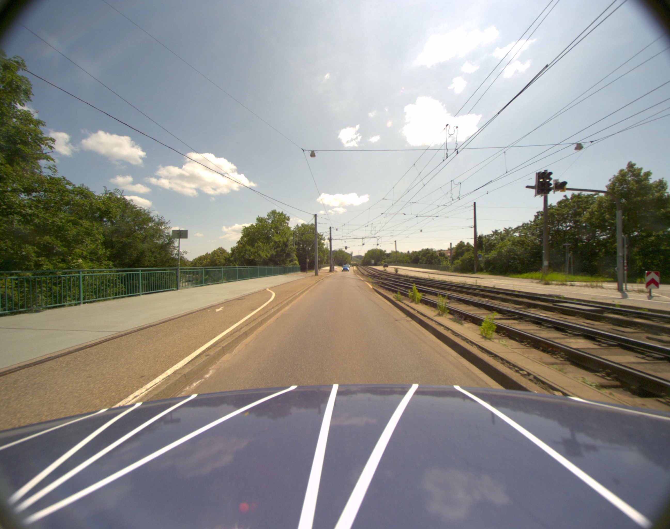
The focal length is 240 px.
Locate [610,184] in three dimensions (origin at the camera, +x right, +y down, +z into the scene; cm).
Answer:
(2970, -863, 2534)

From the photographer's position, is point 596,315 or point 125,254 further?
point 125,254

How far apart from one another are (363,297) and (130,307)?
32.2 feet

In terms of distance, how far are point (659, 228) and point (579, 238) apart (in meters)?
7.30

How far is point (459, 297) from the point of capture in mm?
11555

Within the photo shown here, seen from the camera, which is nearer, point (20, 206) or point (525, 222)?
point (20, 206)

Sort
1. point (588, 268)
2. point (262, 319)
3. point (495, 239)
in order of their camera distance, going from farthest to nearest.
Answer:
point (495, 239), point (588, 268), point (262, 319)

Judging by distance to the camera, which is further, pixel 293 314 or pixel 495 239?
pixel 495 239

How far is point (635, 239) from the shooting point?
26700mm

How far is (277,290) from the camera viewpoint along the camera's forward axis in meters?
15.2

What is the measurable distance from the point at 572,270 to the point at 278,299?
31418 millimetres

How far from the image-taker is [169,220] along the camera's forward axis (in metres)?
42.1

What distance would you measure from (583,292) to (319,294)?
14570 millimetres

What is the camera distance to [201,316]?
7.77 metres

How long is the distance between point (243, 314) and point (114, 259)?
38679mm

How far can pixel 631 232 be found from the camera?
2459 centimetres

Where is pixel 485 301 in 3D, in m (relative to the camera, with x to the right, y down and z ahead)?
(6.61, 1.61, 10.27)

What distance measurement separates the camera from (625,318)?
21.3 feet

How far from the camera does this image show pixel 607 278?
25951 millimetres

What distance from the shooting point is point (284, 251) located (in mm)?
36004

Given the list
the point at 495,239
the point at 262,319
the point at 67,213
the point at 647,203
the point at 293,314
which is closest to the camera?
the point at 262,319

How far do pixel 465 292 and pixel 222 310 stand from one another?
38.0ft

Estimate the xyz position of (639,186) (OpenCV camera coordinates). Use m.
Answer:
(30.30, -7.77, 23.34)
